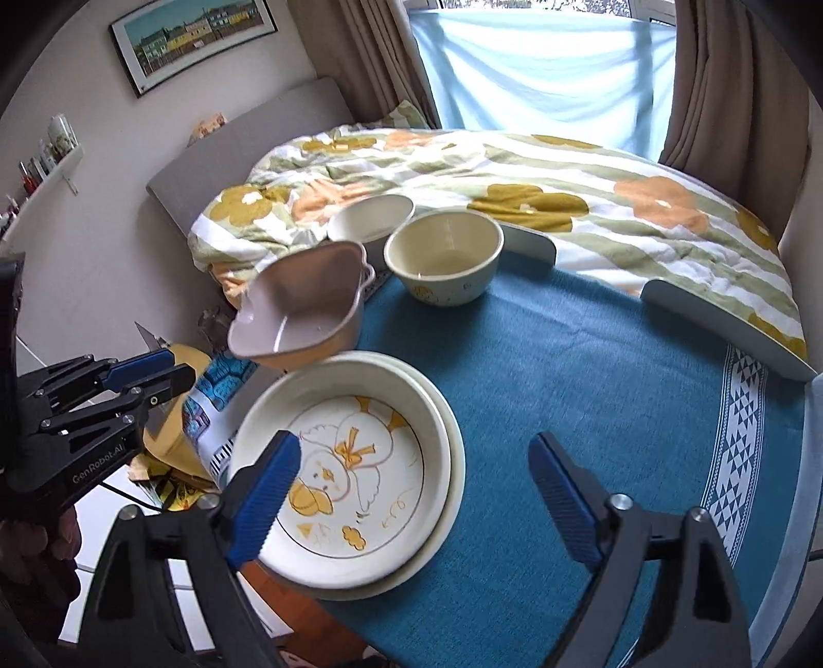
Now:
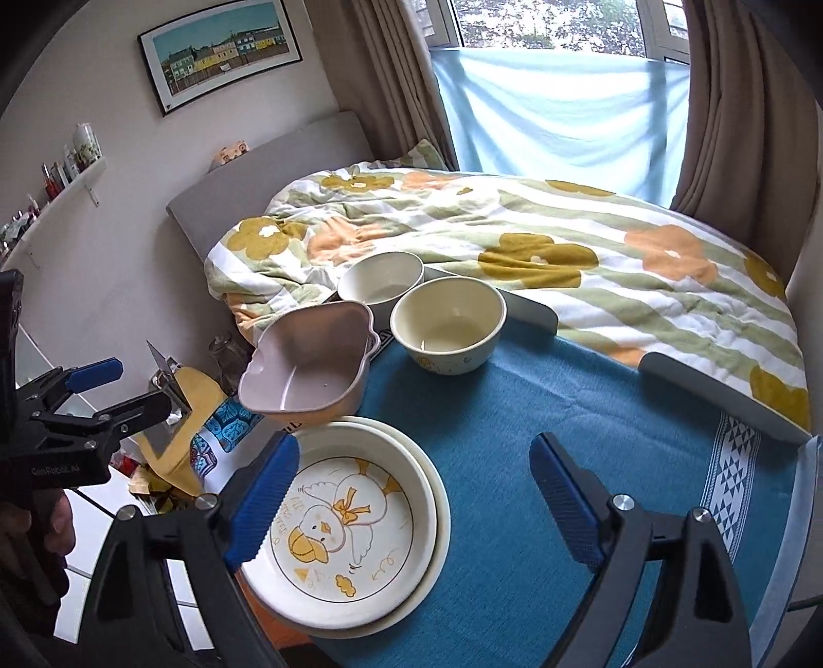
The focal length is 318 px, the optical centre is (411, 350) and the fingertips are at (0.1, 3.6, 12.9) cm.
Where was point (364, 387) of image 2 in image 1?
[360, 322]
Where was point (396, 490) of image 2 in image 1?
[402, 425]
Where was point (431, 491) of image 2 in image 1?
[440, 421]
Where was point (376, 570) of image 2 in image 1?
[386, 516]
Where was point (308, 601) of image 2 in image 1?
[314, 560]
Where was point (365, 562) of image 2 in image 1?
[373, 509]
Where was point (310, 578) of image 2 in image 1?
[315, 533]
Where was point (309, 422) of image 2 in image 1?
[304, 361]
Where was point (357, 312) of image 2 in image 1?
[349, 251]
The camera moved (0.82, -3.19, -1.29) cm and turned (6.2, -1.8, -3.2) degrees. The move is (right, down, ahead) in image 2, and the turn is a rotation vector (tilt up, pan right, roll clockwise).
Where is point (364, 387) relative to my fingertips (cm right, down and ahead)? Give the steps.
In image 1: (360, 322)
Lens distortion: small
With the camera's turn undone = (360, 322) rotated by (-6.2, 1.8, 3.2) degrees = (371, 354)
Parallax in y = 354 - 387 = -33 px
Pixels from centre = 354 - 350 = 4 px
Depth = (focal length * move down - pixels from centre * move ahead) / parallax = (318 * (-3.19) - 4 * (-1.29)) / (-33) = (-1014.42 - (-5.16)) / (-33) = -1009.26 / (-33) = 30.6 cm
Right of the camera = (x - centre x) * depth / focal length = (364 - 411) * 30.6 / 318 = -4.5 cm
Down from the camera = (y - centre y) * depth / focal length = (387 - 350) * 30.6 / 318 = 3.6 cm
From the fingertips = (right, down, depth) - fingertips = (-4.5, 3.6, 30.6) - (0.1, 3.6, 12.9) = (-4.6, 0.0, 17.7) cm
Between the fingers? no
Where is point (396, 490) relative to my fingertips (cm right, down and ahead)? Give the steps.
In image 1: (402, 425)
Lens distortion: too large to triangulate
Depth ≈ 23.4 cm
Right of the camera ≈ -1.2 cm
Down from the camera ≈ 11.1 cm
From the fingertips = (right, down, depth) - fingertips = (-1.2, 11.1, 23.4) - (0.1, 3.6, 12.9) = (-1.3, 7.5, 10.5) cm
Between the fingers? no
